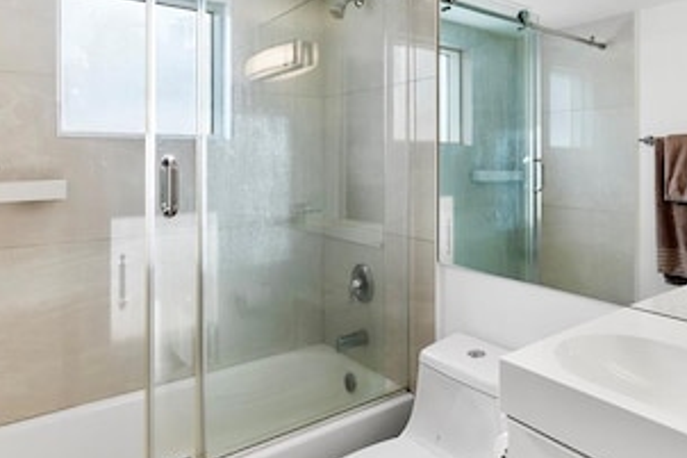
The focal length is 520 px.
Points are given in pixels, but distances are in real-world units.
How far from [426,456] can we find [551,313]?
578 mm

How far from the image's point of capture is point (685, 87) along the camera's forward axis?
1110 millimetres

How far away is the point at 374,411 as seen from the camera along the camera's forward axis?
204 centimetres

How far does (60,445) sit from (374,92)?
176 centimetres

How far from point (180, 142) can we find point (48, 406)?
43.2 inches

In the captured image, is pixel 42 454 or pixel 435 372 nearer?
pixel 435 372

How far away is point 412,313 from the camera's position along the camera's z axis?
85.4 inches

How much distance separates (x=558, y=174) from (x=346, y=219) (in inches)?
34.2

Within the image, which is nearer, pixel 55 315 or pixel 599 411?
pixel 599 411

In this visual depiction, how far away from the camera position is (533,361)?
984 mm

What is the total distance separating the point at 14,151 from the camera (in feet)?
6.94

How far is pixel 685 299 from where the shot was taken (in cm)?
116

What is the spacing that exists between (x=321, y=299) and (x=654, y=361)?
1.27 m

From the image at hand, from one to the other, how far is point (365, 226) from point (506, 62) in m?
0.85

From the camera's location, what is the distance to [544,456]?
3.12 ft

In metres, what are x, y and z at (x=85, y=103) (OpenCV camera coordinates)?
(-0.98, -0.52, 2.23)

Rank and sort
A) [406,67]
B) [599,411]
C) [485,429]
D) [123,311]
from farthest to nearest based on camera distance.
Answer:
[123,311]
[406,67]
[485,429]
[599,411]

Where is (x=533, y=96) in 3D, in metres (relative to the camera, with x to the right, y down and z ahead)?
(0.62, -0.42, 1.53)

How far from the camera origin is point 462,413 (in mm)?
1686

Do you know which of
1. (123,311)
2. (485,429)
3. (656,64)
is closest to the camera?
(656,64)

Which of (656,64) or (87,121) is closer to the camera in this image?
(656,64)

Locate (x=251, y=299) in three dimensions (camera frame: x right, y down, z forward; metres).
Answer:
(-0.28, 0.23, 1.94)

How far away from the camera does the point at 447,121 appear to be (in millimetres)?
1876
